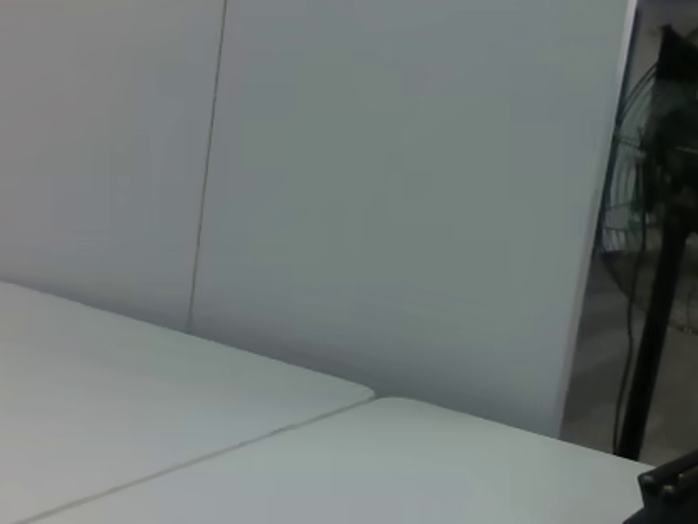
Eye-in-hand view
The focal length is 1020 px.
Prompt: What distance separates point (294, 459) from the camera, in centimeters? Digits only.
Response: 69.6

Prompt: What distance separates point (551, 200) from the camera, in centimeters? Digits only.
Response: 89.2

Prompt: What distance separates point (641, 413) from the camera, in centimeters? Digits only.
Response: 186.4

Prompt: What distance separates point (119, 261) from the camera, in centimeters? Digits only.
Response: 108.8

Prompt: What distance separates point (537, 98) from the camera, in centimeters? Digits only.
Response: 89.3

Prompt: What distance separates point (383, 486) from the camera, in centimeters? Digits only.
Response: 67.0

